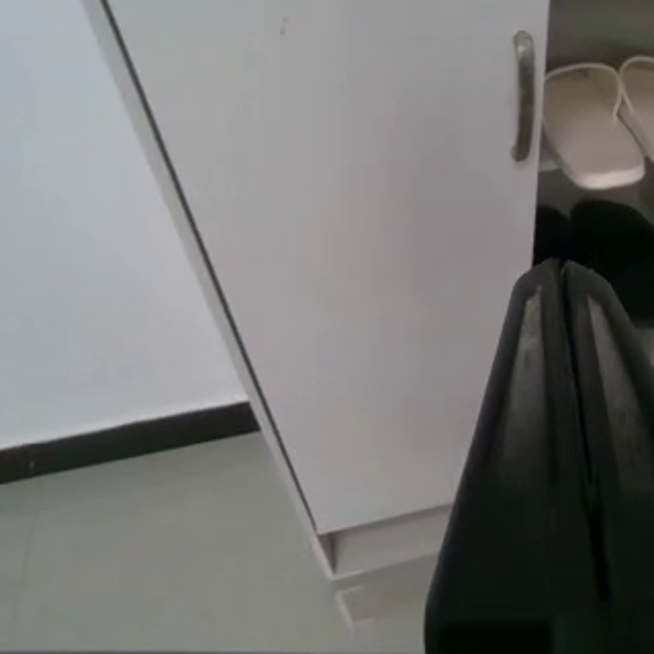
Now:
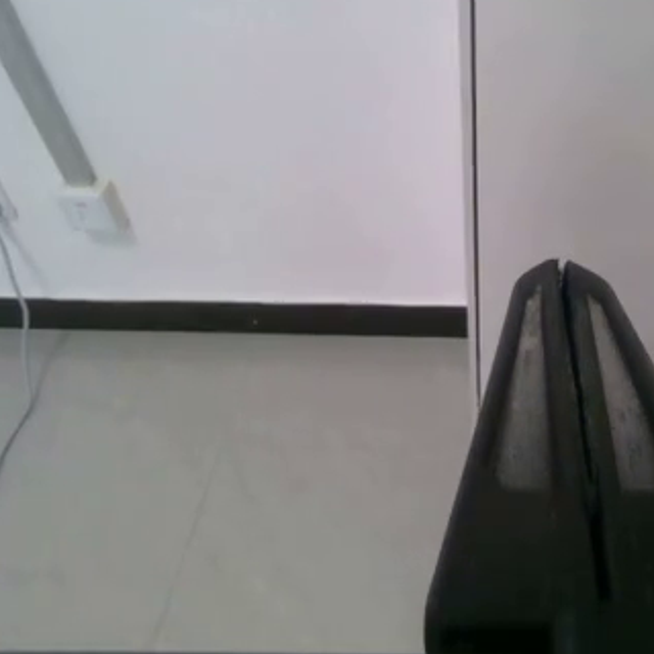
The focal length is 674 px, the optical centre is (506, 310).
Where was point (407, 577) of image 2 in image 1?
out of view
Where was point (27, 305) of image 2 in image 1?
out of view
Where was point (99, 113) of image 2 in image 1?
out of view
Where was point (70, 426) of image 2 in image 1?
out of view
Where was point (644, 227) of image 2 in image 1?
[442, 315]
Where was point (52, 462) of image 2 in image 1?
out of view
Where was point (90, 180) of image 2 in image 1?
out of view
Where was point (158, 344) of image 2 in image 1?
out of view
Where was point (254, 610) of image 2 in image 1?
out of view
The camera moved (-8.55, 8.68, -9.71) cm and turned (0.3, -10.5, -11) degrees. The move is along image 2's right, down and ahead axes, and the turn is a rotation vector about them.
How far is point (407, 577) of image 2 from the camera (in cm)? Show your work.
Match in image 1: out of view, so can't triangulate
Depth ≈ 87.7 cm
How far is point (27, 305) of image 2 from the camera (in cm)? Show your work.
Match in image 1: out of view, so can't triangulate
Depth ≈ 110.8 cm
